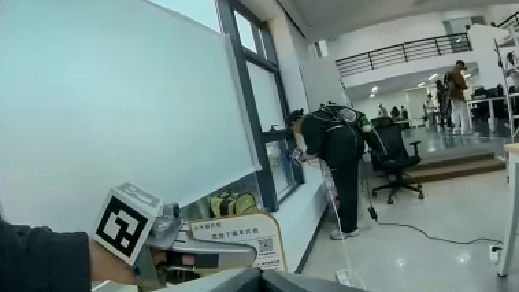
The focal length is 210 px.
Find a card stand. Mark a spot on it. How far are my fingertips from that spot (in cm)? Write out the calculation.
Where the fingertips would meet: at (249, 269), depth ≈ 10.7 cm
Card stand: at (229, 237), depth ≈ 25.8 cm
Forward = object depth - fingertip depth = 25.8 - 10.7 = 15.1 cm
Right of the fingertips ≈ -3.6 cm
Down from the fingertips ≈ 3.2 cm
Distance = sqrt(forward^2 + right^2 + down^2) = sqrt(15.1^2 + (-3.6)^2 + 3.2^2) = 15.8 cm
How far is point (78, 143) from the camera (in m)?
0.64
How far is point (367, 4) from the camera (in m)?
2.53
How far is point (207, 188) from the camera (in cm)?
124.4
